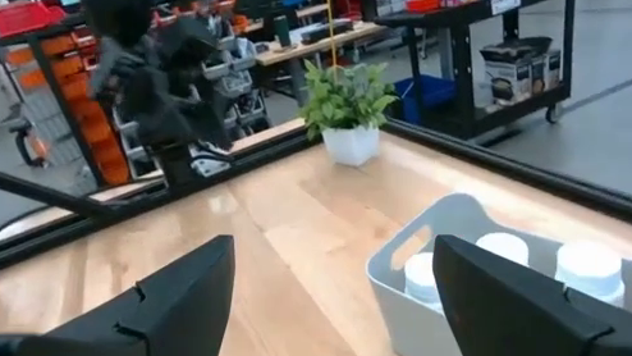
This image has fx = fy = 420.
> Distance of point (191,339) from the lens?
73 millimeters
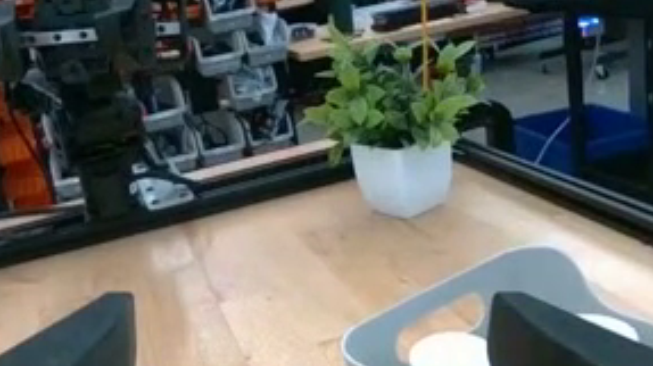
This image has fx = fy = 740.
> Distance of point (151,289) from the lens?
602 millimeters
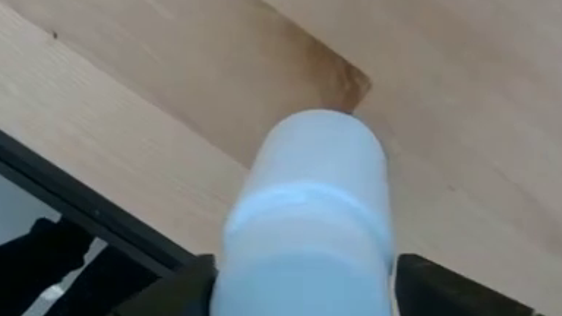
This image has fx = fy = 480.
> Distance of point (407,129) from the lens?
142 millimeters
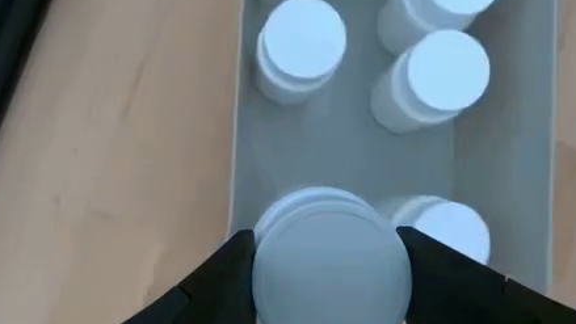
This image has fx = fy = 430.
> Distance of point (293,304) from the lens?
87 millimeters
